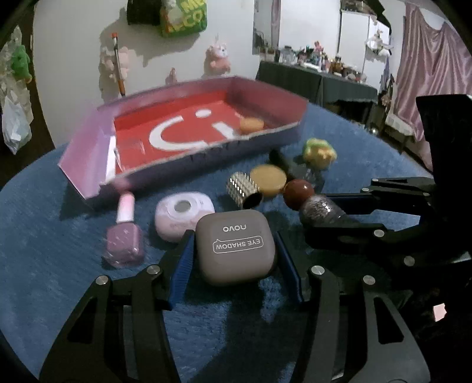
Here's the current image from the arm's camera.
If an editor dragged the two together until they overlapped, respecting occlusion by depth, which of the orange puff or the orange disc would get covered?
the orange disc
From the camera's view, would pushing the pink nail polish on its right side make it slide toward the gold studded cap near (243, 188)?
no
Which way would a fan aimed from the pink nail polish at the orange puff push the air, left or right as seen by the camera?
right
